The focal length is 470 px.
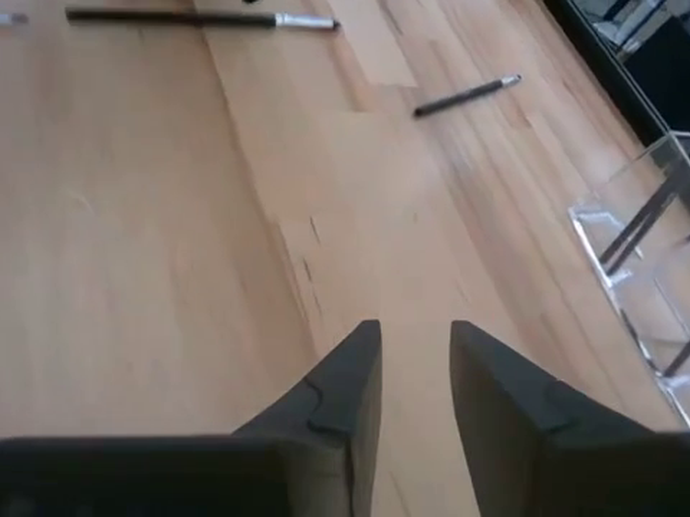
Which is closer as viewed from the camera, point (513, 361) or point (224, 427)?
point (513, 361)

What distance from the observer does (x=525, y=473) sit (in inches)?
2.59

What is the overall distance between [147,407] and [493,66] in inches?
13.58

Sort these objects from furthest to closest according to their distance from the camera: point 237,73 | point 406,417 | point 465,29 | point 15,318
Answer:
point 465,29, point 237,73, point 406,417, point 15,318

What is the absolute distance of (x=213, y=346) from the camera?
0.172 metres

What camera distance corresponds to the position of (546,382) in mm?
72

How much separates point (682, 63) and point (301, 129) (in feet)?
8.023

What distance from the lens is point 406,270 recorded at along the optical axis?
0.226 metres

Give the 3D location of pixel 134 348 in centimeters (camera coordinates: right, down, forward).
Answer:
(-7.0, 3.0, 16.1)

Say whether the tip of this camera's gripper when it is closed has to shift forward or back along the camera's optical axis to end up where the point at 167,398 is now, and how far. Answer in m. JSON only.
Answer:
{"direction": "forward", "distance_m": 0.050}

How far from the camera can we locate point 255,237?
0.659ft

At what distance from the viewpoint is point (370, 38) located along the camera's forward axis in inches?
12.25

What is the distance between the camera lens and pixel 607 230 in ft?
1.040

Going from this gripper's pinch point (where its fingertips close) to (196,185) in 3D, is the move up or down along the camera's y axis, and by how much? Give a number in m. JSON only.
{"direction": "up", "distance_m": 0.050}

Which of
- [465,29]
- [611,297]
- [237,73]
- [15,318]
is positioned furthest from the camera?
[465,29]

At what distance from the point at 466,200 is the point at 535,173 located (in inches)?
3.14

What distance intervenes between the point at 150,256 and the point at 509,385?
0.147 m

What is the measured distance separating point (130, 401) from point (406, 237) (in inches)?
5.57

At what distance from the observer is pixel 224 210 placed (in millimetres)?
202

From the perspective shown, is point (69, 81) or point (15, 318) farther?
point (69, 81)

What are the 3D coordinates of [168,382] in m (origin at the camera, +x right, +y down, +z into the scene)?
(-0.059, 0.042, 0.160)

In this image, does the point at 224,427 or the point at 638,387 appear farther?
the point at 638,387

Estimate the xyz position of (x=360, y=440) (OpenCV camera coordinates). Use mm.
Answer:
(2, 25, 64)

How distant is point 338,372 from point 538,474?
33 millimetres

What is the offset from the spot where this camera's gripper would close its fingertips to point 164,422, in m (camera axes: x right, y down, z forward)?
(-0.076, 0.034, 0.046)

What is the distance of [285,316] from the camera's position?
189mm

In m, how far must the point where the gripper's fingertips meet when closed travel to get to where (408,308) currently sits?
0.108
